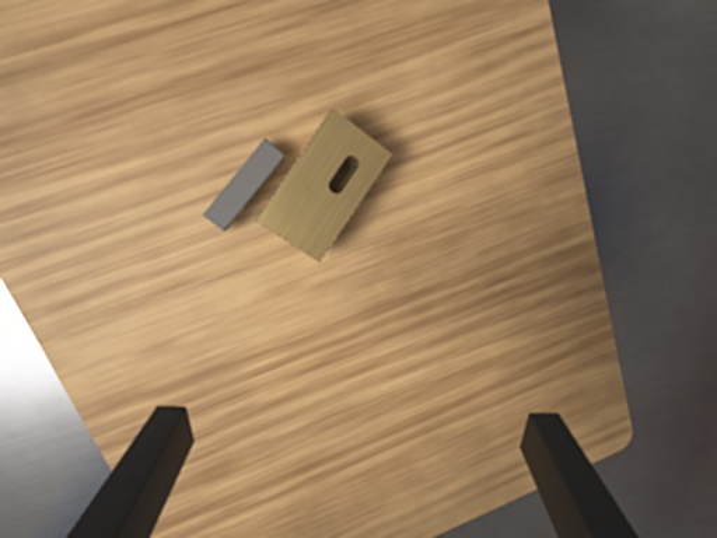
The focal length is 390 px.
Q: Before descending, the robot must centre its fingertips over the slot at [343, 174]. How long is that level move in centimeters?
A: 7.9 cm.
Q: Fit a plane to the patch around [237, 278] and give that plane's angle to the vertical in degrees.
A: 90 degrees.
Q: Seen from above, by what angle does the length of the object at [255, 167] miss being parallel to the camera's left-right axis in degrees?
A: 50 degrees.
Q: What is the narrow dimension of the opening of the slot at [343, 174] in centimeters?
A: 0.9 cm.
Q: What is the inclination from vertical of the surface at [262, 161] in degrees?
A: 90 degrees.
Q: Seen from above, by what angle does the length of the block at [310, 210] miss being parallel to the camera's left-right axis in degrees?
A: 55 degrees.
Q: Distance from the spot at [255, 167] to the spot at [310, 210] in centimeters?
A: 4.1 cm.
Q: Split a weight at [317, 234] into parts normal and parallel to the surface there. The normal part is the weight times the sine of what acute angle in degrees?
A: 90 degrees.
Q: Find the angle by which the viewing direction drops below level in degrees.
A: 75 degrees.
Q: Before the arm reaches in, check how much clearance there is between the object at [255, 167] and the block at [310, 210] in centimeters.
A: 0.7 cm.
